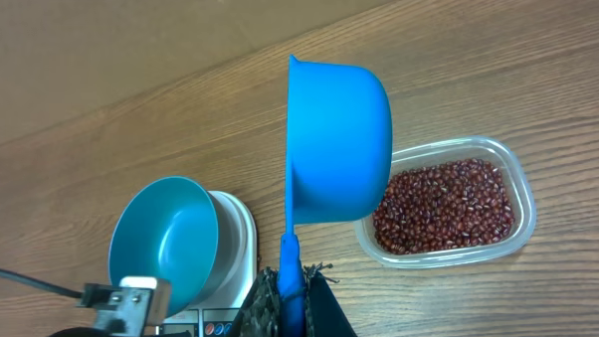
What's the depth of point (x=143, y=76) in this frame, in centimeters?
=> approx. 62.1 cm
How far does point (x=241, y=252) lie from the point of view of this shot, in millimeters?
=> approx. 410 mm
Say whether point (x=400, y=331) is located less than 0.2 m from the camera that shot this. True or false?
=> false
